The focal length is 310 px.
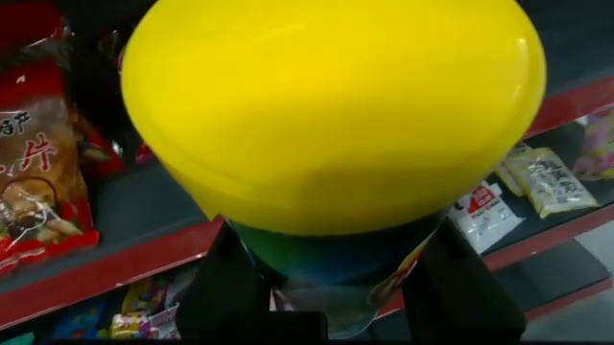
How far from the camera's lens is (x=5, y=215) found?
14.28 inches

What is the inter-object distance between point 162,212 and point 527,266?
1146mm

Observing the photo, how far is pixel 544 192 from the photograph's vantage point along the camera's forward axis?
2.379 feet

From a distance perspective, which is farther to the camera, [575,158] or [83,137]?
[575,158]

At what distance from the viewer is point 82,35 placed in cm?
46.7

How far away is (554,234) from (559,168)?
184 millimetres

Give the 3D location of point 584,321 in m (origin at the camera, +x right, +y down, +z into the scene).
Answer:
(0.866, 0.443, 0.961)

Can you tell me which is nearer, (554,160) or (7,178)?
(7,178)

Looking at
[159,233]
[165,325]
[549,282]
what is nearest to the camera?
[159,233]

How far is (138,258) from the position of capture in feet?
1.158

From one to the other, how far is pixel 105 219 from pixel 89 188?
0.094m

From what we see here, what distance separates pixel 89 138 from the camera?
18.21 inches

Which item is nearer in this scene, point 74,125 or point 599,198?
point 74,125

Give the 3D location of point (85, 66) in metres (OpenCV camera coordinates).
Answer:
(-0.353, -0.180, 0.488)

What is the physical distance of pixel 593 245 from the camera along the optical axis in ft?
3.678

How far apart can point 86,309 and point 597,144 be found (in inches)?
50.78

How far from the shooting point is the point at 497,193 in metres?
0.742

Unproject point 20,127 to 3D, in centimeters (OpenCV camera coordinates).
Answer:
(-36.7, -6.6, 39.2)

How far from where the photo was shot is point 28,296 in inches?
13.85

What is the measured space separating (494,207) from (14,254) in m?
0.853

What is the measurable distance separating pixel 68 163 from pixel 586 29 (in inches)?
29.89

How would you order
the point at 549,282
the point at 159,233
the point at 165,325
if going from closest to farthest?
the point at 159,233
the point at 165,325
the point at 549,282

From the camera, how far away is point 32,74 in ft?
1.378
